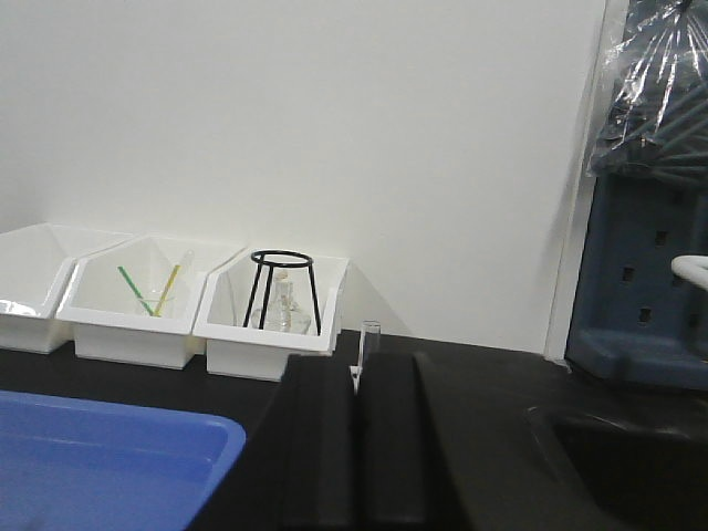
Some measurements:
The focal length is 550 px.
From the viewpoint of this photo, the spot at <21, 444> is 46.7 cm away.
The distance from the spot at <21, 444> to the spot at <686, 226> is 82.3 cm.
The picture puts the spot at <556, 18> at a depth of 76.1 cm.
